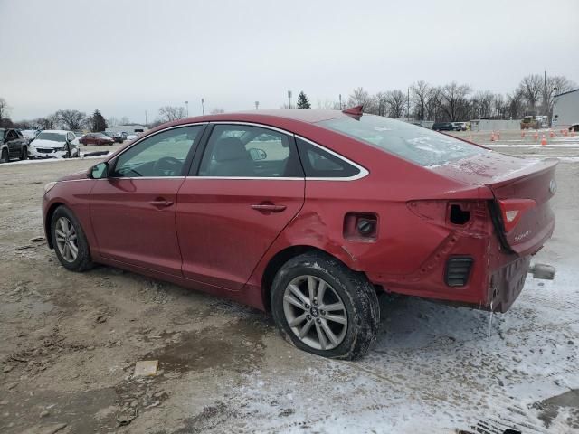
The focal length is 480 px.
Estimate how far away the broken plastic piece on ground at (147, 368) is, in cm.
310.0
